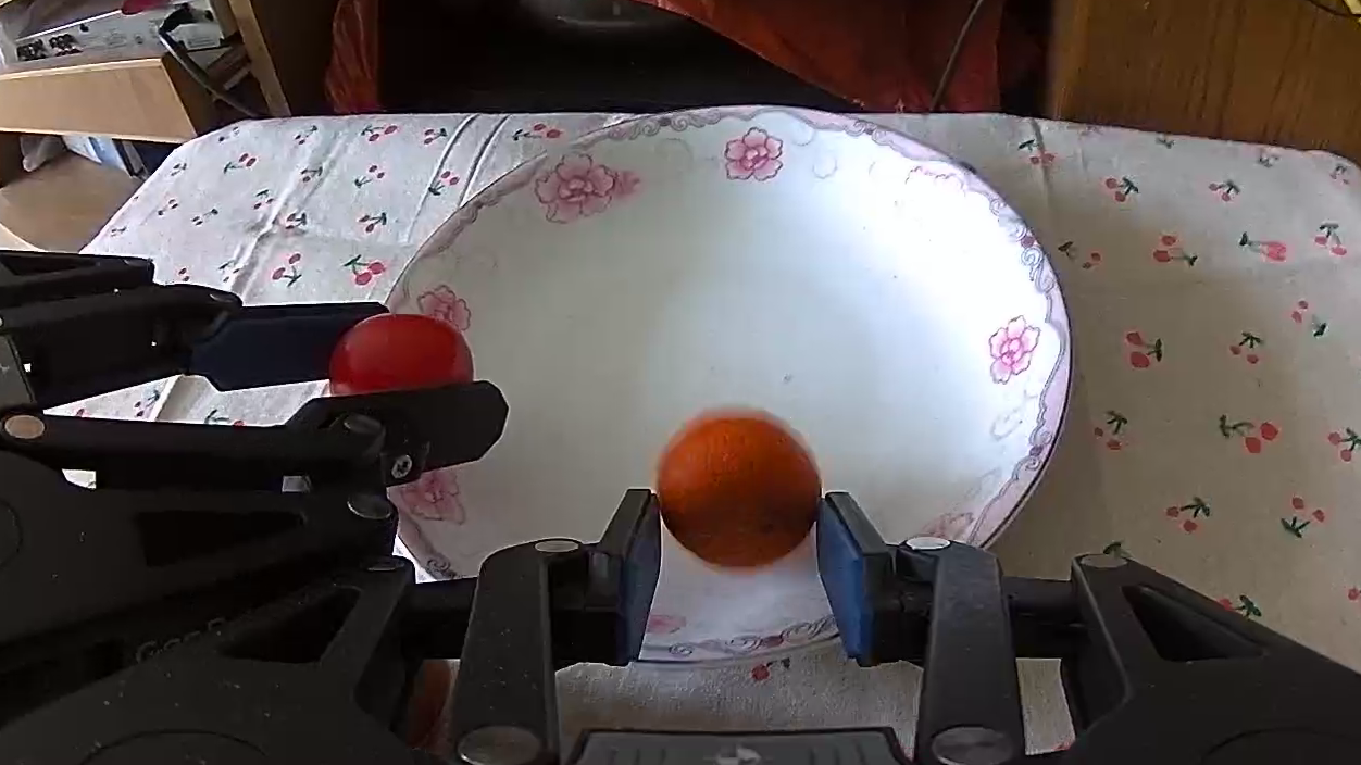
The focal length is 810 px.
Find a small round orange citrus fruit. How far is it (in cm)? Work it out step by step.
Pixel: (740, 488)
Edges: (738, 413), (738, 566)
Apparent span = 566 - 413 = 153 px
Real span ≈ 2.8 cm
Depth = focal length × real span / apparent span = 810 × 2.8 / 153 = 14.8 cm
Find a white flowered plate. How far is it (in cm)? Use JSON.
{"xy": [820, 272], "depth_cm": 24.5}
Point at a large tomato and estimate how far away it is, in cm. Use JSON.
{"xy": [390, 351], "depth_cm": 16.9}
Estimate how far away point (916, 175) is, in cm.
24.0
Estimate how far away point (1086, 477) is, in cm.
19.4
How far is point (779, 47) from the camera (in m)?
0.341
